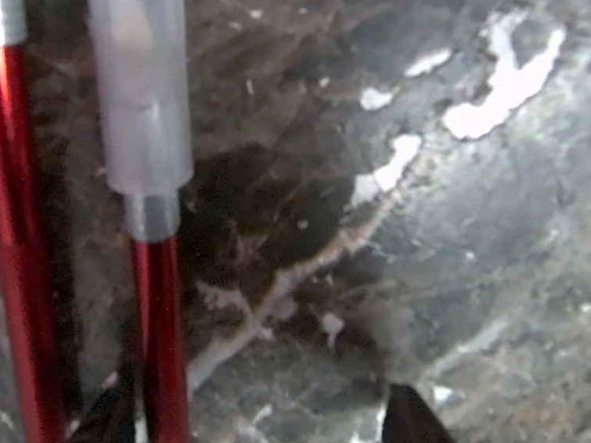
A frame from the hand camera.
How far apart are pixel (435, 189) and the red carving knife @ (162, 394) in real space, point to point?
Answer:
~57 mm.
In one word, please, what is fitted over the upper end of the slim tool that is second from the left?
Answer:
Cap
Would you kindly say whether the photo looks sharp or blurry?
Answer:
The photo looks rather blurry, with soft edges and little fine detail.
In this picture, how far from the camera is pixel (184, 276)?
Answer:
~93 mm.
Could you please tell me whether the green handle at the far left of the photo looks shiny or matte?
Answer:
The handle at the far left is shiny, but it is red rather than green.
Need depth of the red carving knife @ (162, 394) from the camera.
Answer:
~96 mm.
